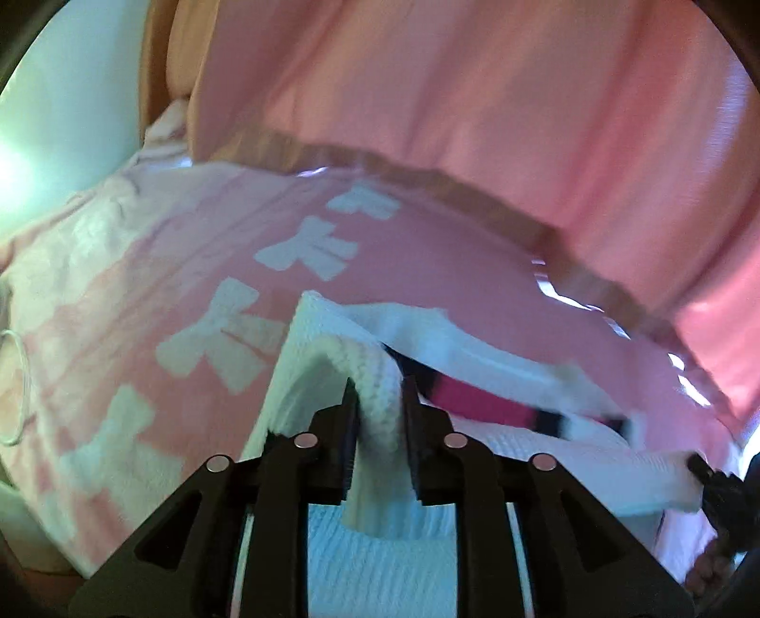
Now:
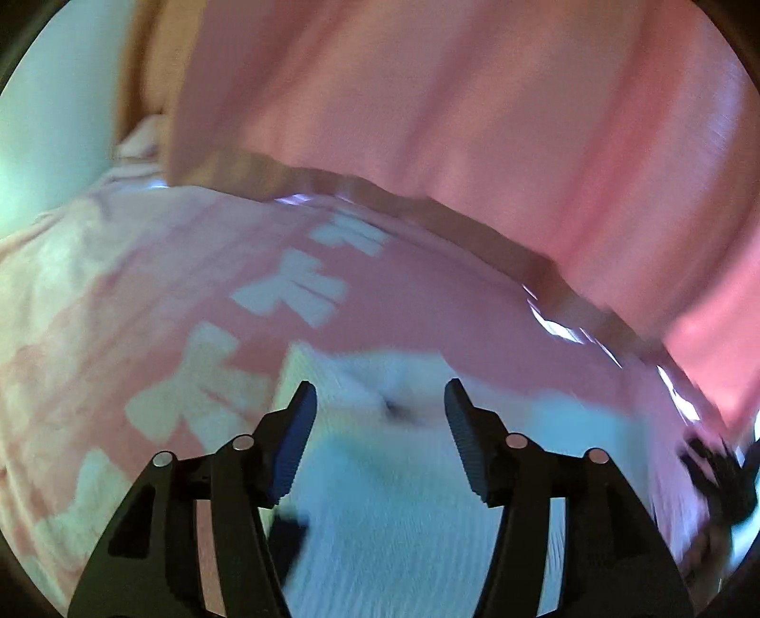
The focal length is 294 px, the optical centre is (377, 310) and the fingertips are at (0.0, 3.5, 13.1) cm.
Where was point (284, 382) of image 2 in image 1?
[296, 325]
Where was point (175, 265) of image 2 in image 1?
[203, 230]
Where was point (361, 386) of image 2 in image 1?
[362, 332]
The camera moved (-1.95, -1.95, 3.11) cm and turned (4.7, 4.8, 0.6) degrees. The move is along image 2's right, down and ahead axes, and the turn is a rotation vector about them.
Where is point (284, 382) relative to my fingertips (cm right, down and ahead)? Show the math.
Match in image 1: (296, 325)
Lens distortion: too large to triangulate
Depth: about 20.1 cm
Right of the camera: about -6.7 cm
Down from the camera: about 5.2 cm
Offset = (right, down, depth) - fingertips = (-6.7, 5.2, 20.1) - (0.0, 3.5, 13.1) = (-6.7, 1.7, 7.0) cm
Between the fingers? no
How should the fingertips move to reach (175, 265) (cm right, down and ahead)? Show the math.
Match in image 1: (203, 230)
Lens distortion: too large to triangulate
Depth: about 24.3 cm
Right of the camera: about -20.3 cm
Down from the camera: about -4.5 cm
Offset = (right, down, depth) - fingertips = (-20.3, -4.5, 24.3) - (0.0, 3.5, 13.1) = (-20.3, -8.0, 11.2) cm
Between the fingers? no
